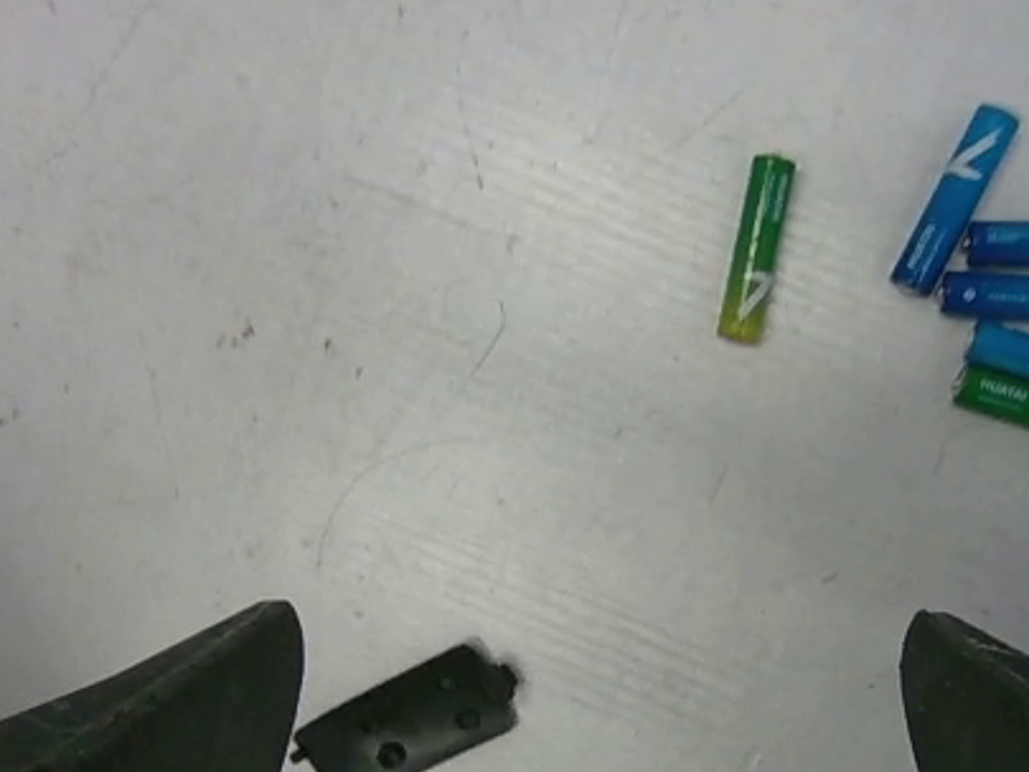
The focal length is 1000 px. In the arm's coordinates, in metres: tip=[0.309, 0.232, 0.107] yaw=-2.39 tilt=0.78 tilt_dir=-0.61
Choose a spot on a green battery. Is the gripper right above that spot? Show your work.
Green battery: pixel (755, 257)
Where the gripper would land: (688, 531)
Error right in the image ≈ 0.016 m
Error up in the image ≈ 0.066 m
Image right, in the arm's axes = (cos(yaw), sin(yaw)) = (cos(-2.39), sin(-2.39)) = (-0.731, -0.683)
Image up, in the arm's axes = (-sin(yaw), cos(yaw)) = (0.683, -0.731)
Move = error right · image right + error up · image up = 0.016 · (-0.731, -0.683) + 0.066 · (0.683, -0.731) = (0.033, -0.059) m
Goal = tip + move = (0.309, 0.232) + (0.033, -0.059) = (0.342, 0.173) m
Length of the move = √(0.033² + (-0.059)²) = 0.068 m
Lined up (within 0.02 m)? 0.068 ≥ 0.02, so no
